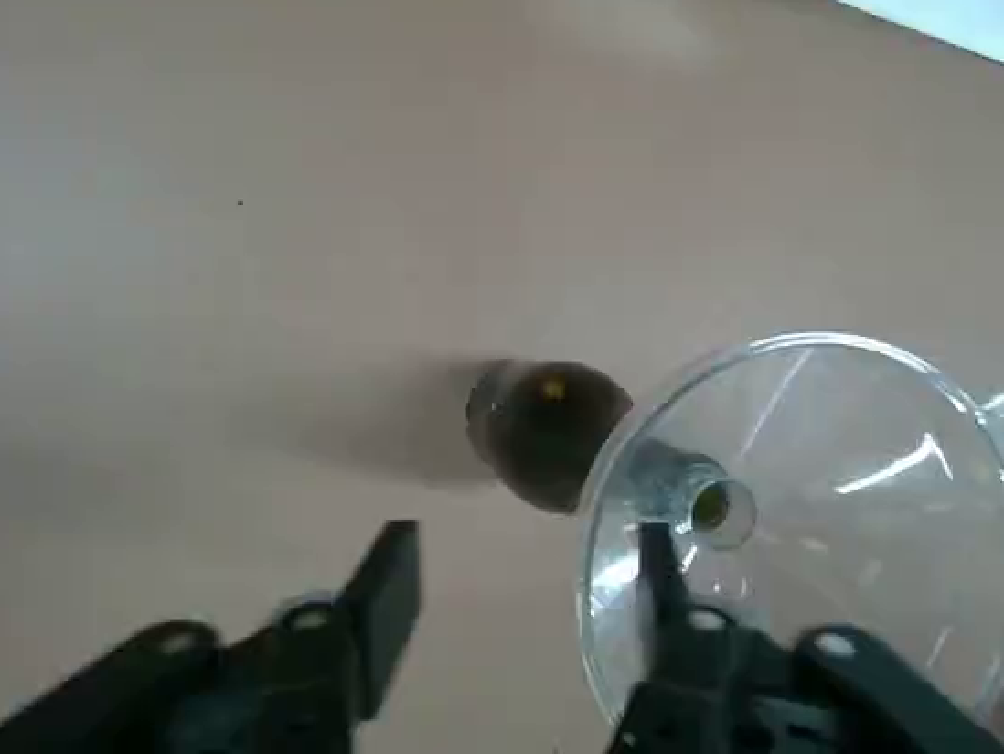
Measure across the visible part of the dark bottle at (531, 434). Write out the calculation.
Physical size: about 7.6 cm
Edges: (505, 482), (570, 363)
Size in the image = sqrt((570 - 505)^2 + (482 - 363)^2) = 136 px
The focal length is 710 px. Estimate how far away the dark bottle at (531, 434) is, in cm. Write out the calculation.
Depth = focal length * physical size / size in the image = 710 * 7.6 / 136 = 39.7 cm
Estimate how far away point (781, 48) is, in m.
0.592
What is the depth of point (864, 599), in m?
0.237
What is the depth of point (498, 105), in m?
0.526
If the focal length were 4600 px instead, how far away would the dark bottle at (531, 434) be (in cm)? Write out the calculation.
Depth = focal length * physical size / size in the image = 4600 * 7.6 / 136 = 257.1 cm
